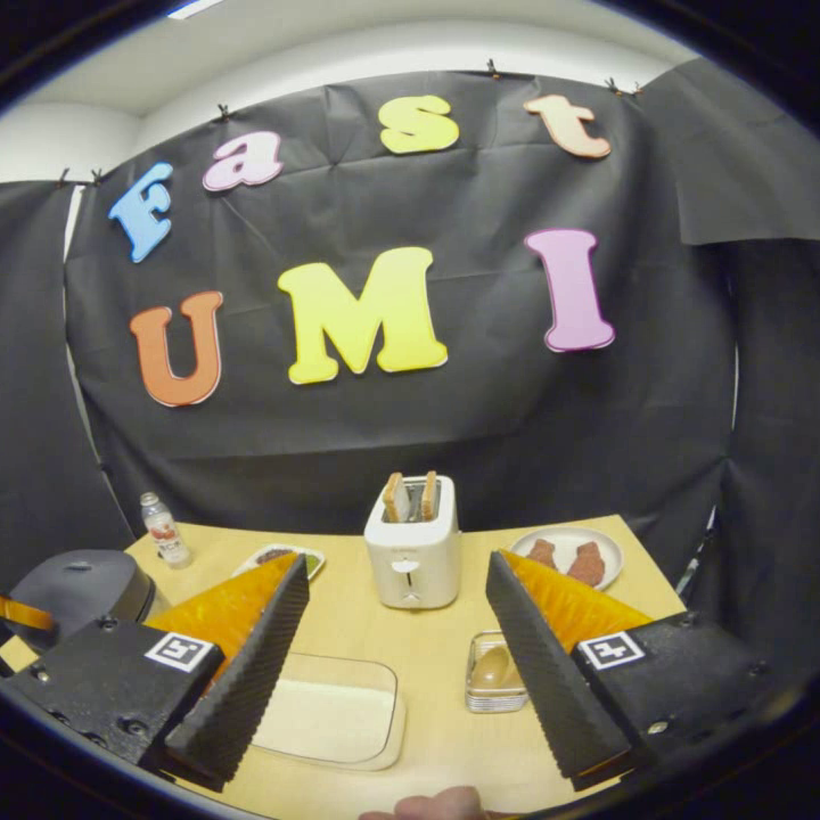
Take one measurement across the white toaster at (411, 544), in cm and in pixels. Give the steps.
Physical size ≈ 12.3 cm
Endpoints: (368, 549), (458, 539)
Size in the image = sqrt((458 - 368)^2 + (549 - 539)^2) = 91 px
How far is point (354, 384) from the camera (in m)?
0.803
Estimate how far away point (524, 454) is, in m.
0.778
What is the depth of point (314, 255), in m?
0.761
